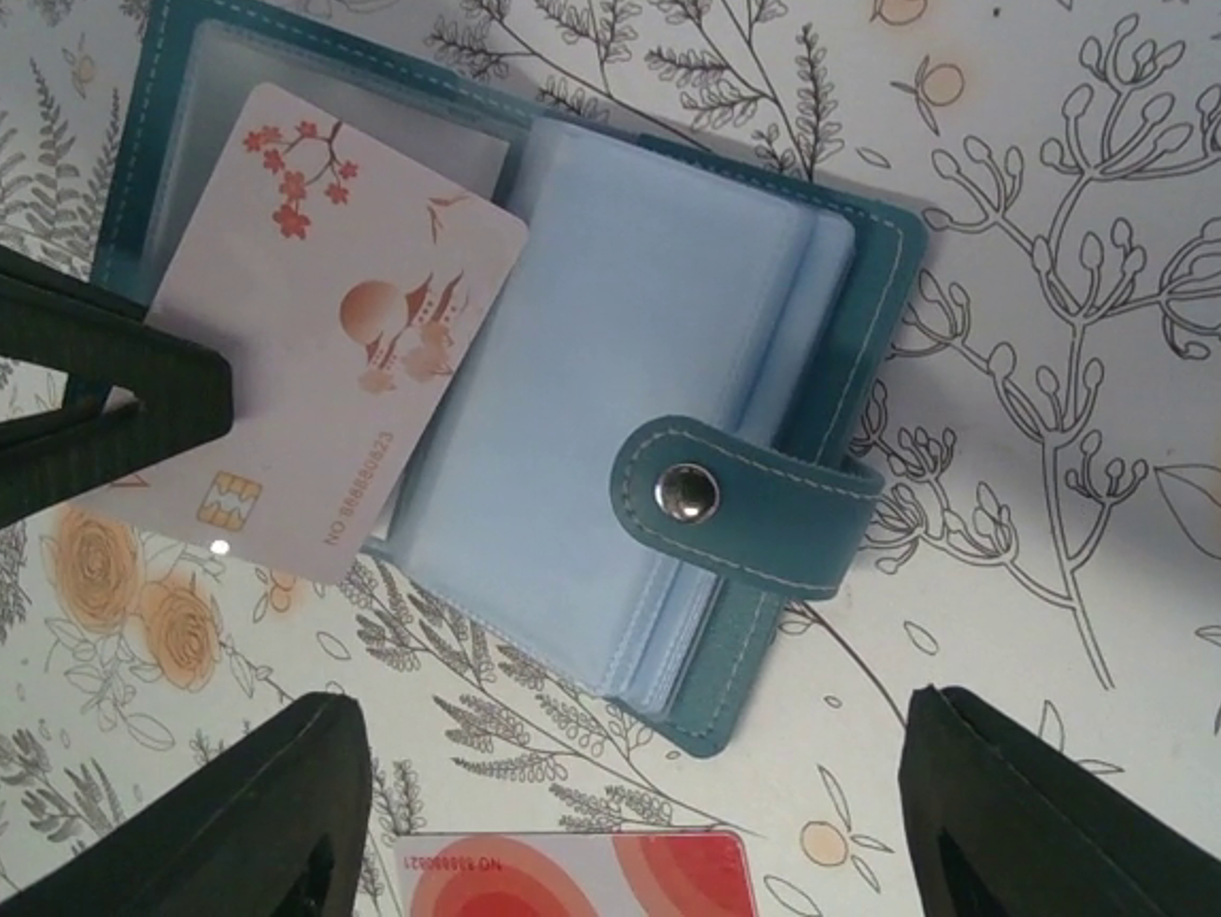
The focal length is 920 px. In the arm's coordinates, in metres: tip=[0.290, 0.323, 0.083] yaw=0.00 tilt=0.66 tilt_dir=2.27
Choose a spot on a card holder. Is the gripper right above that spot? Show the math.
Card holder: at (777, 543)
Spot straight below the gripper: (839, 622)
Offset right in the image: about -0.002 m
Offset up in the image: about 0.016 m
Image right, in the arm's axes = (cos(yaw), sin(yaw)) = (cos(0.00), sin(0.00)) = (1.000, 0.000)
Image up, in the arm's axes = (-sin(yaw), cos(yaw)) = (0.000, 1.000)
Move = offset right * image right + offset up * image up = -0.002 * (1.000, 0.000) + 0.016 * (0.000, 1.000) = (-0.002, 0.016) m
New position = tip + move = (0.290, 0.323) + (-0.002, 0.016) = (0.288, 0.339) m
Distance to move = sqrt((-0.002)^2 + 0.016^2) = 0.016 m
Lined up (within 0.02 m)? 0.016 < 0.02, so yes
